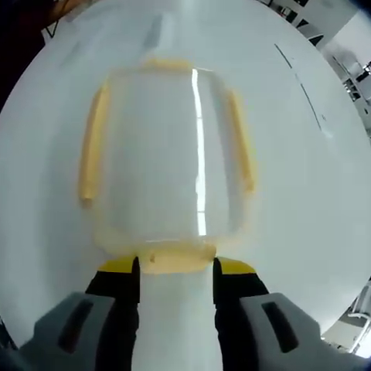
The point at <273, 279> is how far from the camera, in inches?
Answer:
Somewhere near 6.1 inches.
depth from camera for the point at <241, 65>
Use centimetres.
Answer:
Depth: 21.3 centimetres.
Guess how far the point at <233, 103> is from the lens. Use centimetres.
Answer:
That's 18.7 centimetres.
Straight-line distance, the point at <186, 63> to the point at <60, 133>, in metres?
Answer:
The distance is about 0.193 metres.
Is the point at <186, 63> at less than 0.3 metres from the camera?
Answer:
Yep.
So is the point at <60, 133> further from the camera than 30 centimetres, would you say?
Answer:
Nope.
